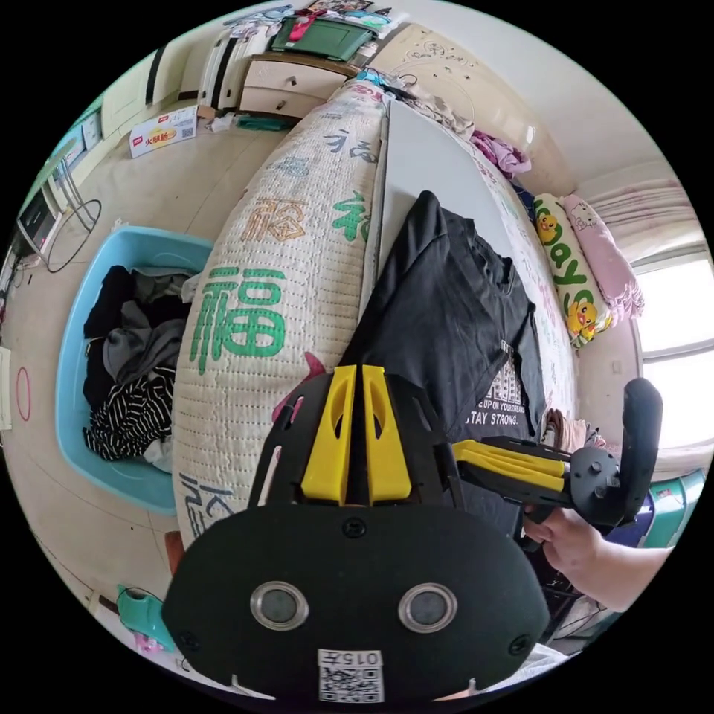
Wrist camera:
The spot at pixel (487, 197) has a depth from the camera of 64.2 cm.
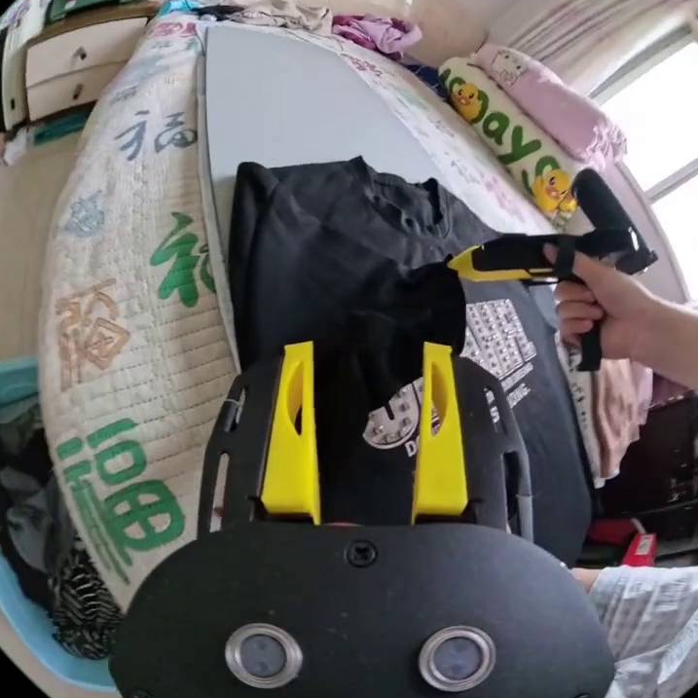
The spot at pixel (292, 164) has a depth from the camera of 36.3 cm.
